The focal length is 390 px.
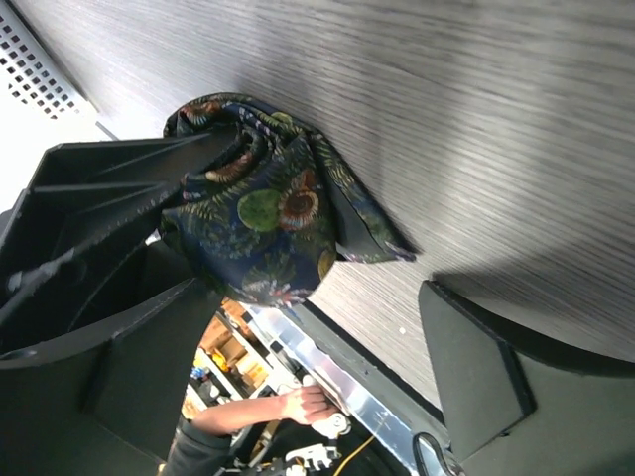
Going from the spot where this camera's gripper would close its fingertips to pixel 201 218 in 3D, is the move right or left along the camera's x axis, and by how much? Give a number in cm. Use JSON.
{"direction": "left", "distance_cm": 3.4}

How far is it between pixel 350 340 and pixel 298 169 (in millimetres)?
242

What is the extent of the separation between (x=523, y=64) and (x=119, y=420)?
0.351 feet

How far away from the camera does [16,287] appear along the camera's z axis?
0.119m

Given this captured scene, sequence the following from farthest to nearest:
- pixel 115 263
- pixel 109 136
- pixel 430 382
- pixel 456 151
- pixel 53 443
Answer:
pixel 109 136 > pixel 430 382 > pixel 115 263 > pixel 456 151 > pixel 53 443

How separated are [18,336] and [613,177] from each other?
150 millimetres

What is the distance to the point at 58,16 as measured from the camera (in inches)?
11.73

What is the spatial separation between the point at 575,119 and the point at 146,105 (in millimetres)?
293

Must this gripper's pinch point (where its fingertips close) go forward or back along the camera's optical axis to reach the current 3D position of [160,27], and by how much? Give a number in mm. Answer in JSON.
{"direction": "forward", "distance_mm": 19}

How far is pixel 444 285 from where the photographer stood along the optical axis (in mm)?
139

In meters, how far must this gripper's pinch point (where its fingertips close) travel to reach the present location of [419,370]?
0.133

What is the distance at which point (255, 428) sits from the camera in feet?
3.071

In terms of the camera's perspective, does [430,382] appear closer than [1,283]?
No

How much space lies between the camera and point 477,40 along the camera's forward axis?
0.068 metres

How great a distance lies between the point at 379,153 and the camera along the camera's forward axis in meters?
0.114

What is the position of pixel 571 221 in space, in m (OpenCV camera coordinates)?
(0.053, -0.003, 0.081)

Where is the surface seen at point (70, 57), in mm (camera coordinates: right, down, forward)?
(-247, -180, 382)

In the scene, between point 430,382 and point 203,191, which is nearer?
point 203,191

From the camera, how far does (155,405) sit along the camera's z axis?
0.337 feet

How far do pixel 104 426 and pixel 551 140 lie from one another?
0.342ft

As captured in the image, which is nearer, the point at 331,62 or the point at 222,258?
the point at 331,62

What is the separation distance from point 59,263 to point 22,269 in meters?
0.022

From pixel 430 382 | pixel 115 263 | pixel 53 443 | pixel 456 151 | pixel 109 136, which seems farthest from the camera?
pixel 109 136

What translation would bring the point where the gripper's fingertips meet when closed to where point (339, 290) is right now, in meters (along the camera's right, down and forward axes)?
(0.016, 0.016, 0.100)

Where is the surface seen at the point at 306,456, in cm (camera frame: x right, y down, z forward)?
(-2.9, 48.4, 85.2)

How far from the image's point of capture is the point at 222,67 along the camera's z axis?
0.151 metres

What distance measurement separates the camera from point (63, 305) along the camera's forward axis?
0.122 m
